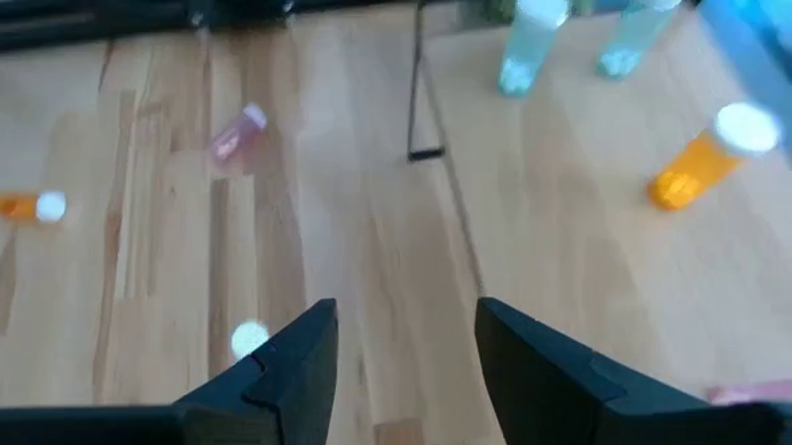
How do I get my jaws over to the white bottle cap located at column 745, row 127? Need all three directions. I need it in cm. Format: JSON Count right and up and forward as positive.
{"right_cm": 15.7, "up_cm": 3.6, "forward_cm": 10.3}
